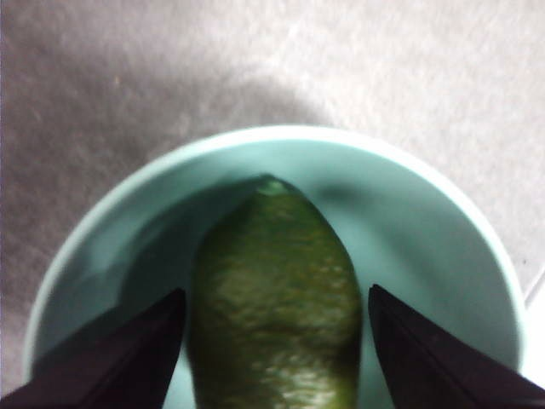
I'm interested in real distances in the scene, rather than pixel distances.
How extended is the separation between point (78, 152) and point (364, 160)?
99mm

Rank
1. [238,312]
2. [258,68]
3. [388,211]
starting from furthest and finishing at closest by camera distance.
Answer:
[258,68], [388,211], [238,312]

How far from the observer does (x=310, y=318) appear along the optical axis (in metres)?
0.094

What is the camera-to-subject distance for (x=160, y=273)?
0.128 m

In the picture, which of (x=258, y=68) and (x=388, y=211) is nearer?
(x=388, y=211)

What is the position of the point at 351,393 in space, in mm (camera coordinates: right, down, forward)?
(18, 47, 97)

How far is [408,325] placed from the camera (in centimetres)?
9.4

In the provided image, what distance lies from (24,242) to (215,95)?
0.084 meters

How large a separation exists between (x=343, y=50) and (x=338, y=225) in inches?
2.61

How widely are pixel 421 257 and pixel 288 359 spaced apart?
0.055m

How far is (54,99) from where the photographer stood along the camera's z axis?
5.26 inches

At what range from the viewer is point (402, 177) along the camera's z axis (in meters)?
0.100

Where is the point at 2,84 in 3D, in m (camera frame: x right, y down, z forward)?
(-0.094, -0.041, 0.131)

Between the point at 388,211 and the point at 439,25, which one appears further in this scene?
the point at 439,25

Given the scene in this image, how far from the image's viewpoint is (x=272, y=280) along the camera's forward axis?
0.097m

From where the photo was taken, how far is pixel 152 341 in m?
0.096

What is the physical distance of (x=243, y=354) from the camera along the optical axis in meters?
0.093

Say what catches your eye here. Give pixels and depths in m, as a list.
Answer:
- pale teal bowl (426, 239): 0.115 m
- dull green avocado (272, 298): 0.095 m
